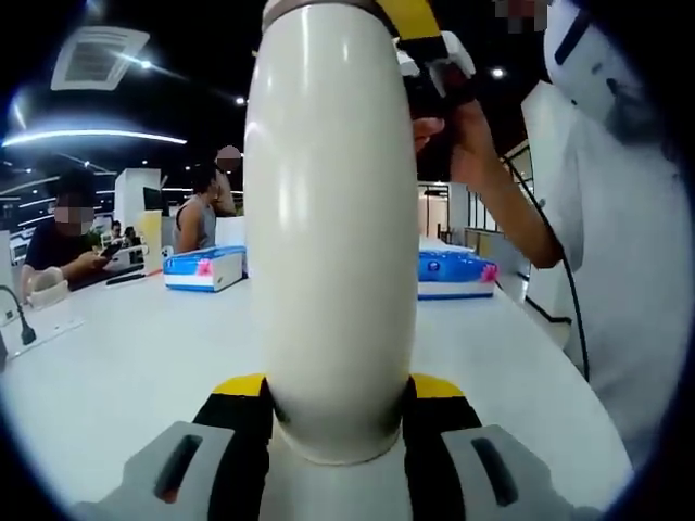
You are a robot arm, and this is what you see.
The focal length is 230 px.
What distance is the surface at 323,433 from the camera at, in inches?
2.8 inches
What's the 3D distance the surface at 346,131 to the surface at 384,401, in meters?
0.088 meters
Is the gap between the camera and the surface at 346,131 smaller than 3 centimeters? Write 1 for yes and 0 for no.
0
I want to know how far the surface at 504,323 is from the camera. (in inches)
8.4 inches
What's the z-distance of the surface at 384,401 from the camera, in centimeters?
7.3 centimeters
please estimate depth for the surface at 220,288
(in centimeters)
34.0 centimeters
